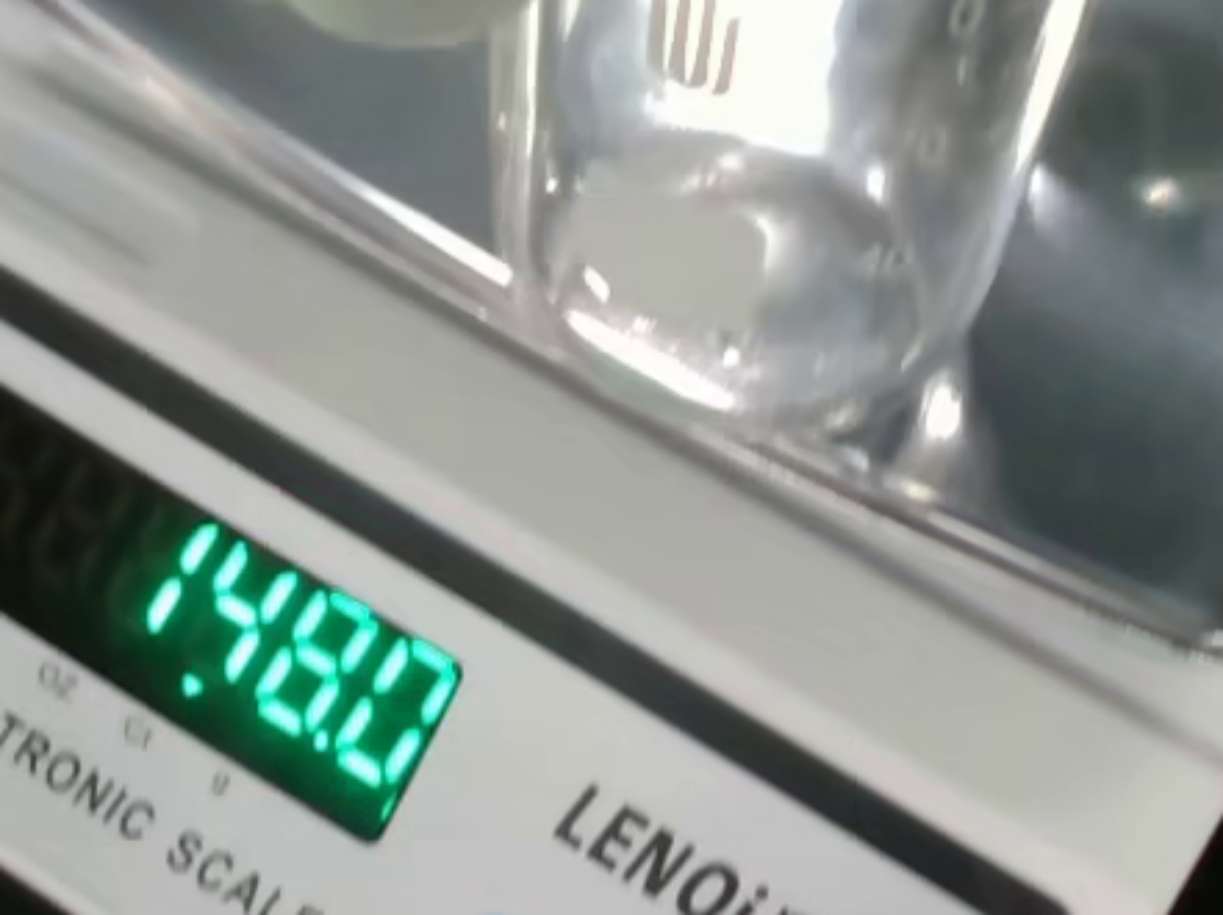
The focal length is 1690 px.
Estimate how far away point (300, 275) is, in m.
0.205
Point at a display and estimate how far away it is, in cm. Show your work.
Location: (145, 589)
Opposite edges: (124, 688), (224, 524)
Size in the image = √((224 − 124)² + (688 − 524)²) = 192 px
True size ≈ 2.4 cm
Distance from the camera = focal length × true size ÷ size in the image = 1690 × 2.4 ÷ 192 = 21.1 cm
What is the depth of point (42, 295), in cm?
20.7
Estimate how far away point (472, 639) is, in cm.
19.8
